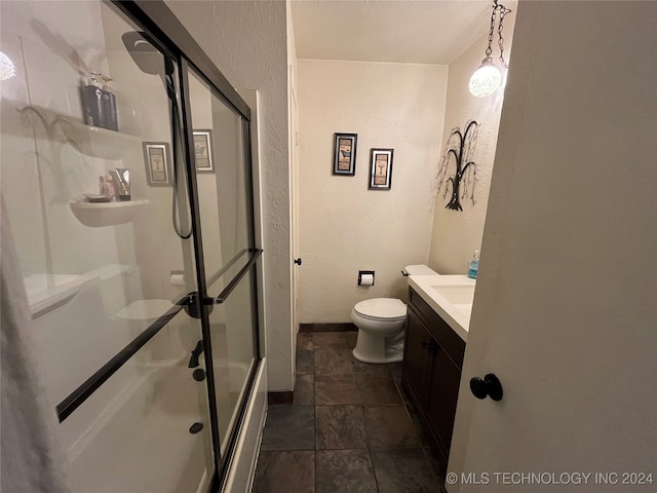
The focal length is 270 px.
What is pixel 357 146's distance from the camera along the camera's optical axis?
2.36 m

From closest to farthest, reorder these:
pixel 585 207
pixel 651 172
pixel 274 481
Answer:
pixel 651 172 → pixel 585 207 → pixel 274 481

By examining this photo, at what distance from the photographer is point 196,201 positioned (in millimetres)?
899

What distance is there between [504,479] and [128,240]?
1.68 meters

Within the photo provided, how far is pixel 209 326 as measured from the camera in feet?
3.59

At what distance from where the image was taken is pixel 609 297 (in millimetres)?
427

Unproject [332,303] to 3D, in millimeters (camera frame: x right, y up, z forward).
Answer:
(36, -574, 2691)

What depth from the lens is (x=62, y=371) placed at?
1.01m

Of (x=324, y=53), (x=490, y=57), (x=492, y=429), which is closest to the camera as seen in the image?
(x=492, y=429)

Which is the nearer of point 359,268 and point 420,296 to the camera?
point 420,296

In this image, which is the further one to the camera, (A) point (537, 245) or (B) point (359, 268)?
(B) point (359, 268)

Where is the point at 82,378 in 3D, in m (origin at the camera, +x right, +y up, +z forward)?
(-0.95, -0.51, 1.04)

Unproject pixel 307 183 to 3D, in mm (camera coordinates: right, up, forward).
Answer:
(-190, 569, 2406)

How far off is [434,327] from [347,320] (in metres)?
1.41

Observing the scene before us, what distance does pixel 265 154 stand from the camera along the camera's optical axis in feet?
4.78

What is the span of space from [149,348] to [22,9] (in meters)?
1.34

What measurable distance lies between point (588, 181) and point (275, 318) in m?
1.56

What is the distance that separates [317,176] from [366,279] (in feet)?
3.58

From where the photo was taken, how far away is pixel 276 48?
1320 mm

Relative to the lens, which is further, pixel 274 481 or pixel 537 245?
pixel 274 481

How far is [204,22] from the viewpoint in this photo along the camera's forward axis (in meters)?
1.29

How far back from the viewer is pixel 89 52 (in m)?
1.10

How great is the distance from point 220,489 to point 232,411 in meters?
0.33
